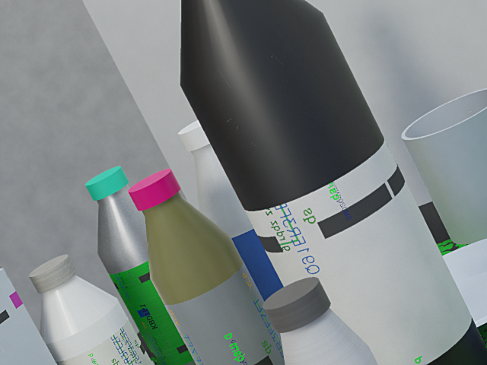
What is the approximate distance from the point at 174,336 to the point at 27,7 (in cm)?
318.3

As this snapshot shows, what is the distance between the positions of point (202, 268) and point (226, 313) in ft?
0.10

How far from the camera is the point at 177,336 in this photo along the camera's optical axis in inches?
42.99

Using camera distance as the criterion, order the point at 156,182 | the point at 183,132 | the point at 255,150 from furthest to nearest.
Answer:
the point at 183,132 → the point at 156,182 → the point at 255,150

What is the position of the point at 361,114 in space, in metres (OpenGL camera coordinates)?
(0.063, 0.037, -0.794)

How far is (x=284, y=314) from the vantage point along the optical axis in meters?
0.69

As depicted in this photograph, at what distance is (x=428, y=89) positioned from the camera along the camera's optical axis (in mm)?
1363

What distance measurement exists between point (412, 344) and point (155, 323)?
1.090 feet

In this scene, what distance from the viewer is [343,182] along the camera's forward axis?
782 mm

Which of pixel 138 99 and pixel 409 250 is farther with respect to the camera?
pixel 138 99

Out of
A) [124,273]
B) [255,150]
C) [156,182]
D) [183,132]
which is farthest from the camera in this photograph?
[124,273]

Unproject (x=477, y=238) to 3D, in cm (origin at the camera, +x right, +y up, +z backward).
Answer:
(17.2, -4.1, -108.4)

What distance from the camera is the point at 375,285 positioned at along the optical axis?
2.600 ft

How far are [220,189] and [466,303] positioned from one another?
0.586ft

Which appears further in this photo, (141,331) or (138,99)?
(138,99)

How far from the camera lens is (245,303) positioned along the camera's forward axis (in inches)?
35.40

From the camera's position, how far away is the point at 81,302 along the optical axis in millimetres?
987

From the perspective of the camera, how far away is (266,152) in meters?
0.78

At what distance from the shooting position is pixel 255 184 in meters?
0.79

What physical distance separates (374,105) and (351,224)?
0.61m

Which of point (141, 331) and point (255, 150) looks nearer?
point (255, 150)

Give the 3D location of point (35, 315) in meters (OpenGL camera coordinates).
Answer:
(-0.601, -0.386, -4.251)

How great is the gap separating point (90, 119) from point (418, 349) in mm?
3490
